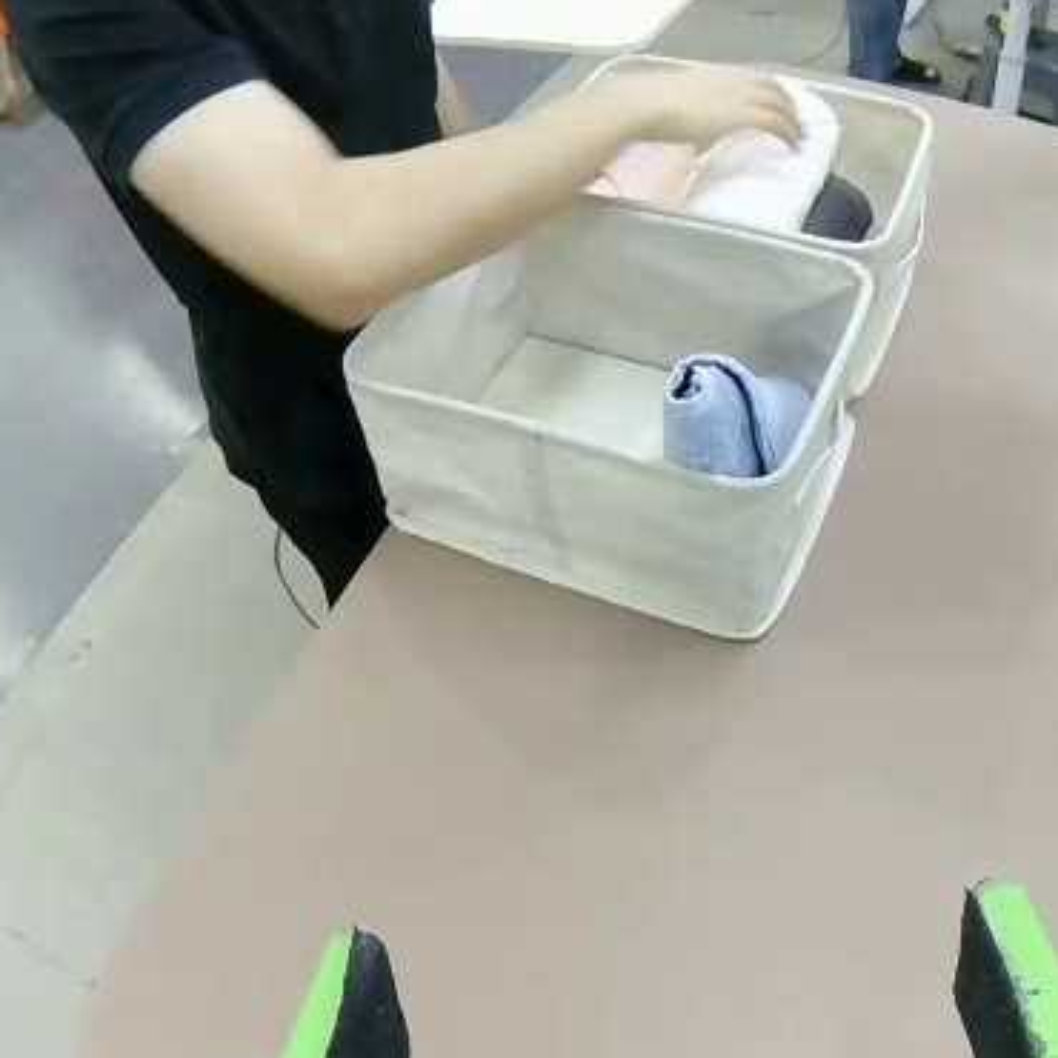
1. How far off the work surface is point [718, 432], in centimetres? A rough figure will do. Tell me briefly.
It's 16 cm up.
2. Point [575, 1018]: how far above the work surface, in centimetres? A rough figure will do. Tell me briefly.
Its height is 0 cm.
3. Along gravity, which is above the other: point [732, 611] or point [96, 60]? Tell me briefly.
Point [96, 60] is higher.
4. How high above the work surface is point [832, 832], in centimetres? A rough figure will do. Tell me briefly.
Its height is 0 cm.
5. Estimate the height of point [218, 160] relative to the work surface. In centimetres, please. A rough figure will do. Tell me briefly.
It's 27 cm up.
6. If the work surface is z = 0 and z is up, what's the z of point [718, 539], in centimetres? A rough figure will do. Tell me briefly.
Its height is 9 cm.
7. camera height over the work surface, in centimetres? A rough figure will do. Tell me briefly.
It's 54 cm up.
